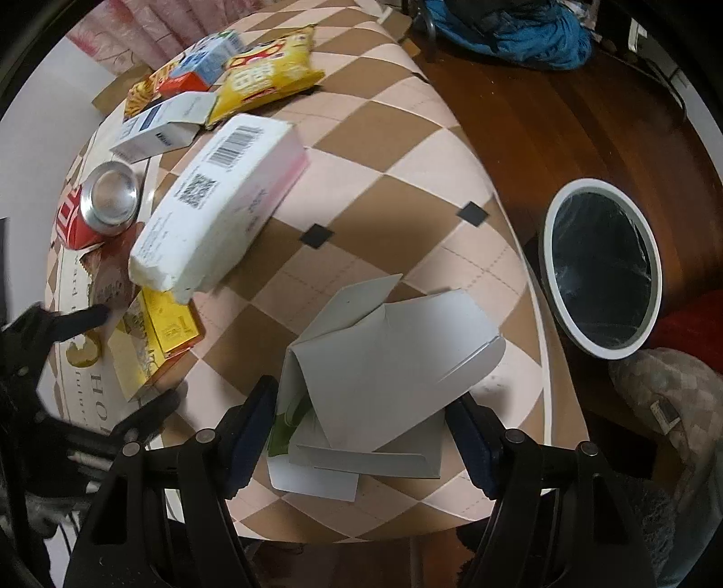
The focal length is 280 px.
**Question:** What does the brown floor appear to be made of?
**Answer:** The floor appears to be made of wood.

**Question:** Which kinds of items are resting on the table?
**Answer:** Boxes, a can and packets

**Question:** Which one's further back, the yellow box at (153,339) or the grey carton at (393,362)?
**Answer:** the yellow box

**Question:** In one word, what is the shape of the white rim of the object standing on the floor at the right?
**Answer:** Round

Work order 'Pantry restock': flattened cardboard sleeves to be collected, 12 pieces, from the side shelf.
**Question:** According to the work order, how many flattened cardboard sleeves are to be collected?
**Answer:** 12 pieces

